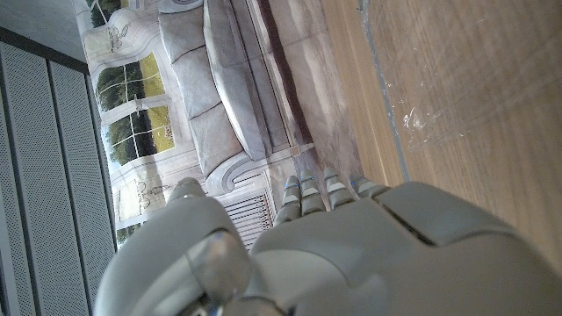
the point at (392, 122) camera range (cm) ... 32
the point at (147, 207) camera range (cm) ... 64
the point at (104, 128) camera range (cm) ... 70
